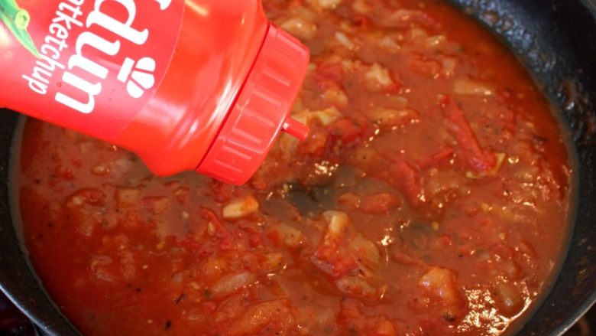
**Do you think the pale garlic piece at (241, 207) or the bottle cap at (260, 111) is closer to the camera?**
bottle cap

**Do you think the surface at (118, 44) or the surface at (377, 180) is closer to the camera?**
surface at (118, 44)

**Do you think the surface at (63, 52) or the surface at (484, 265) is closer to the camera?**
surface at (63, 52)

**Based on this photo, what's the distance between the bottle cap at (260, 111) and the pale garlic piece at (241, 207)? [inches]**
2.8

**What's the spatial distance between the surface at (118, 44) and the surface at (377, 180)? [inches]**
5.4

